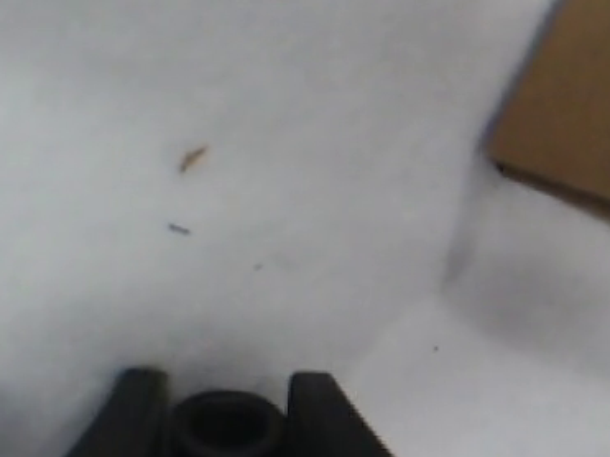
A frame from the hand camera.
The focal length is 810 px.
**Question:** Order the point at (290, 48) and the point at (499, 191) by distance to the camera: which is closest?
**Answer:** The point at (290, 48).

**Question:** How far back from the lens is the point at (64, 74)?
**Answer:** 0.097 meters.

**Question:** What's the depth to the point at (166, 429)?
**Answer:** 0.105 meters.

